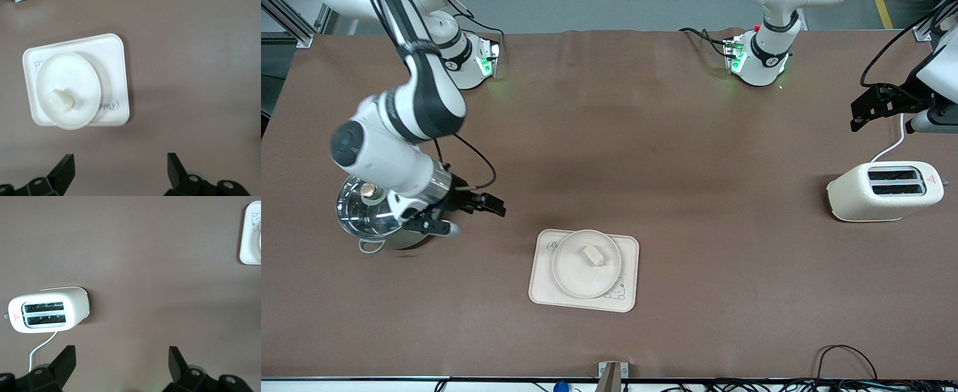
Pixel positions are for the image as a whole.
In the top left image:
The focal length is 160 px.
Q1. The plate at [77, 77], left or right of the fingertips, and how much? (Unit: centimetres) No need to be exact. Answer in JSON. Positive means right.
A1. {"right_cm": -13}

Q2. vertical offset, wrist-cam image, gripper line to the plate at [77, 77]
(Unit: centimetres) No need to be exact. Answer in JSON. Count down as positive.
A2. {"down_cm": -9}

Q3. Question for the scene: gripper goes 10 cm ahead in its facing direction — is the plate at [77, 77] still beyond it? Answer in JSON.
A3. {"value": true}

